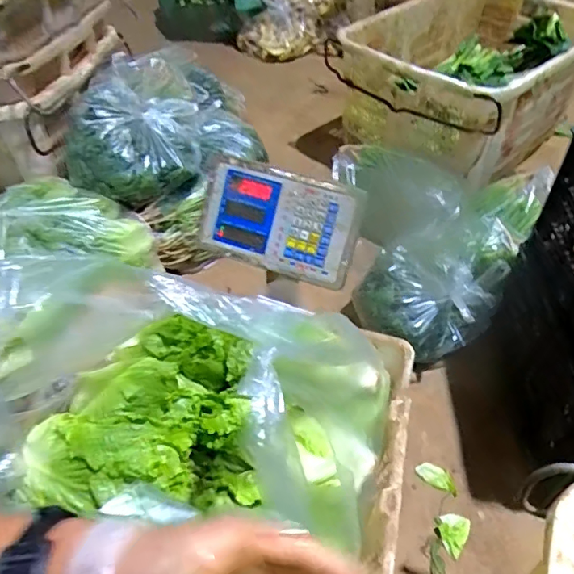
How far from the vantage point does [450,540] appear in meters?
0.760

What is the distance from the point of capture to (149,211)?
106.7 centimetres

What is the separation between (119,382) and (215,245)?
25.1 cm

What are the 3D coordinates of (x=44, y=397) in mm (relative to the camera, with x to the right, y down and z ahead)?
(-300, 137, 638)

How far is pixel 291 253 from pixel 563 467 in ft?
1.429

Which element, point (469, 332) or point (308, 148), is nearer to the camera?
point (469, 332)

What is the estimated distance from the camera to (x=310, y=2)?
1919 millimetres

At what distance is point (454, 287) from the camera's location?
35.97 inches

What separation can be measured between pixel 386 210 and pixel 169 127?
0.562 metres

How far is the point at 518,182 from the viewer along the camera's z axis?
1067 millimetres

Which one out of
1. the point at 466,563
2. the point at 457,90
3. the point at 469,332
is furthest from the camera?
the point at 457,90

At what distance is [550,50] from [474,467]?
1091mm

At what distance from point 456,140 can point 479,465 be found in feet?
2.395

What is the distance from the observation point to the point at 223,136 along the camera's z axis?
1185mm

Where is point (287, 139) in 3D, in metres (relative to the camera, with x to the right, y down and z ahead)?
(0.003, -0.517, 1.768)

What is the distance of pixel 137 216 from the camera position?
106.9 cm

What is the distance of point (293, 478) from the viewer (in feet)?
1.397

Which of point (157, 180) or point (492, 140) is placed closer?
point (157, 180)

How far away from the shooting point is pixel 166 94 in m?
1.087

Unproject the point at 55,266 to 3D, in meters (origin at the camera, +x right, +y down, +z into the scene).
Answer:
(-0.219, -0.019, 0.484)

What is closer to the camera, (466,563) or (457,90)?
(466,563)

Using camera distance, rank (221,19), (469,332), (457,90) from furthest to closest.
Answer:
1. (221,19)
2. (457,90)
3. (469,332)

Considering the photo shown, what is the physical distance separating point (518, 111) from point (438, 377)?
0.654 meters
